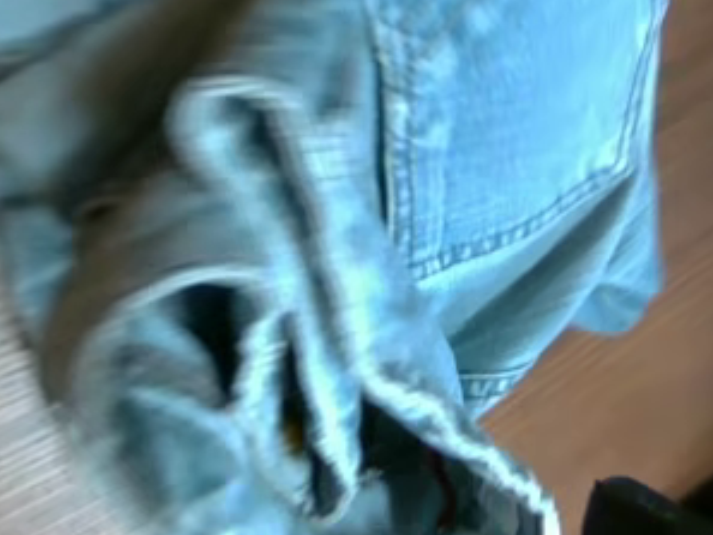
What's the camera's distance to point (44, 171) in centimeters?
23.1 centimetres

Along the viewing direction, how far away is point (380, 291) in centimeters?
21.4 centimetres

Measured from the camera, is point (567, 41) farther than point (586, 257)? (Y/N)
N

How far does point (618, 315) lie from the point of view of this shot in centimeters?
40.3 centimetres

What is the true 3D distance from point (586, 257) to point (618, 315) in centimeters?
9.3 centimetres

